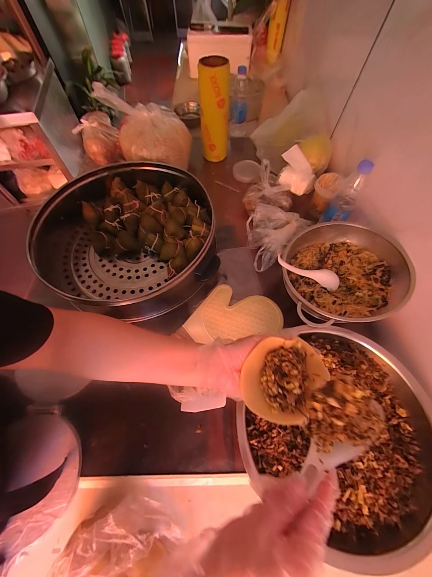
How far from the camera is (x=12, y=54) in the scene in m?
1.387

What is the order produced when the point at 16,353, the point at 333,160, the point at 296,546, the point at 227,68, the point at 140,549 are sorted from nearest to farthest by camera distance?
1. the point at 296,546
2. the point at 140,549
3. the point at 16,353
4. the point at 227,68
5. the point at 333,160

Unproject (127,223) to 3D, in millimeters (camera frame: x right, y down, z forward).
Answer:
(-258, -190, 633)

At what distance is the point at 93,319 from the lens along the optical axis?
0.312 m

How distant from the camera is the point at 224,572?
0.173m

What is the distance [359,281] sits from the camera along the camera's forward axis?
0.491m

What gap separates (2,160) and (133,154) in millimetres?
1439

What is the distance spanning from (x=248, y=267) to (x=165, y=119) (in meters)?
0.566

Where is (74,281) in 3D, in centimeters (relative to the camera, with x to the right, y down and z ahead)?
(-38.2, -1.8, 58.6)

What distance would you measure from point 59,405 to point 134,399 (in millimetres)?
145

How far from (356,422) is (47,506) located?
1.700 ft

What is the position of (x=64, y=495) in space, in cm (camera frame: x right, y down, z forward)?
(-26.6, 36.4, 38.1)

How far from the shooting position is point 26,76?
1.352 meters

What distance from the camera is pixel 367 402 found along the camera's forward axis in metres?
0.249

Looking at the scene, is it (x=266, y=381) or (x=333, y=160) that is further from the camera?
(x=333, y=160)

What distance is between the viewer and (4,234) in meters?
1.683

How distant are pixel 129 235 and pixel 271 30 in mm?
1136

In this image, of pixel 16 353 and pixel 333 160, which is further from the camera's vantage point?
pixel 333 160

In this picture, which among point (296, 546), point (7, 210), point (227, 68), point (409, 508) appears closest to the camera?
point (296, 546)

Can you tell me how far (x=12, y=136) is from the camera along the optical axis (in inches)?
55.69

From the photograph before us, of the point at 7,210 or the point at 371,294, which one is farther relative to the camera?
the point at 7,210

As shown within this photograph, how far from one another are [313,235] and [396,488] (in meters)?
0.490

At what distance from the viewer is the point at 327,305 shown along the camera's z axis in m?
0.463
